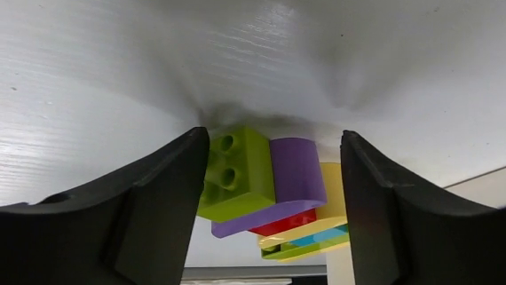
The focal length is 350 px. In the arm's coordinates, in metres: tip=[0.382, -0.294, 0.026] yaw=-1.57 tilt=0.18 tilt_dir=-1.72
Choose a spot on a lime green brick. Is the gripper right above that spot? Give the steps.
Lime green brick: at (240, 179)
Where the gripper would land: (266, 117)
Gap right in the image ≈ -0.015 m
Gap up in the image ≈ -0.005 m
Image right, in the arm's axes = (cos(yaw), sin(yaw)) = (cos(-1.57), sin(-1.57)) = (0.001, -1.000)
Image up, in the arm's axes = (-sin(yaw), cos(yaw)) = (1.000, 0.001)
Move = gap right × image right + gap up × image up = -0.015 × (0.001, -1.000) + (-0.005) × (1.000, 0.001) = (-0.005, 0.015) m
Target = tip + move = (0.382, -0.294) + (-0.005, 0.015) = (0.377, -0.279) m
Distance to move = √((-0.005)² + 0.015²) = 0.016 m
Lined up (within 0.02 m)? 0.016 < 0.02, so yes
